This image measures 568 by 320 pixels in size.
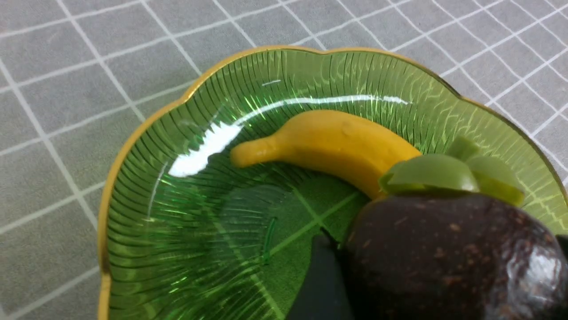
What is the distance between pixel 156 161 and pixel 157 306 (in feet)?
0.218

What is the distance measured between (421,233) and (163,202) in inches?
5.55

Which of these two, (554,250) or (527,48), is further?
(527,48)

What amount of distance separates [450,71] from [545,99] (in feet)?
0.323

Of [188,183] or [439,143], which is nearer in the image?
[188,183]

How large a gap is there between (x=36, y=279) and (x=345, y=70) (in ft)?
0.667

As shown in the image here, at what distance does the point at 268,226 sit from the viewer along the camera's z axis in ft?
0.744

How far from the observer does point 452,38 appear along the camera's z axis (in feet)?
1.255

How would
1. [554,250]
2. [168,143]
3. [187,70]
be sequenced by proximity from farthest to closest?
1. [187,70]
2. [168,143]
3. [554,250]

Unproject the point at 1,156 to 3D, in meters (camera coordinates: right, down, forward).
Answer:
(-0.145, -0.005, 0.205)

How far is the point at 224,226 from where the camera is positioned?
0.717 ft

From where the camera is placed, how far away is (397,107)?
27.1 centimetres

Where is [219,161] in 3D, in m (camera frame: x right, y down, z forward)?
(-0.037, -0.002, 0.224)

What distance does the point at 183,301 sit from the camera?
0.618 ft

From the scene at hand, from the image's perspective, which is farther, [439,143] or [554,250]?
[439,143]

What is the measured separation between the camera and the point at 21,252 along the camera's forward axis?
0.184m

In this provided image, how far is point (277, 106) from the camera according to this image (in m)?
0.240

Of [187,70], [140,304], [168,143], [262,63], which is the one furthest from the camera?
[187,70]

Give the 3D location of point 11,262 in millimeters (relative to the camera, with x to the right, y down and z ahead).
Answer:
(-124, 44, 180)

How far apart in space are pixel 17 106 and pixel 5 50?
44mm

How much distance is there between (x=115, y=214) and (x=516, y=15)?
0.464m

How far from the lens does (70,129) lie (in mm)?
224

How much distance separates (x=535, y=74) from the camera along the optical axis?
15.35 inches
